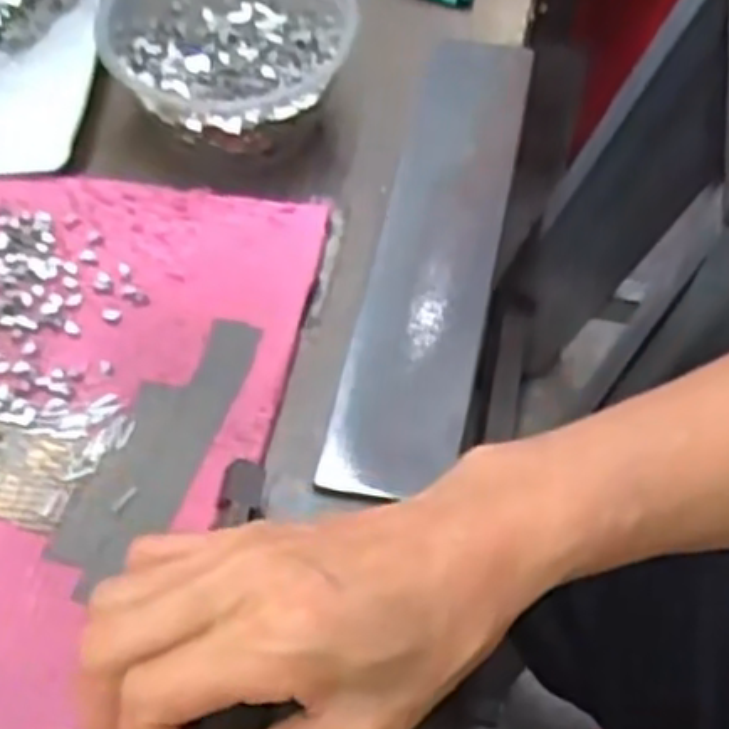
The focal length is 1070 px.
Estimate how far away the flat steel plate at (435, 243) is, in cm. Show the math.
Opposite edges: (496, 44), (378, 500)
Physical size ~ 19.6 cm
Apparent size = sqrt((496 - 378)**2 + (500 - 44)**2) = 471 px
Distance = focal length * physical size / apparent size = 1070 * 19.6 / 471 = 44.5 cm
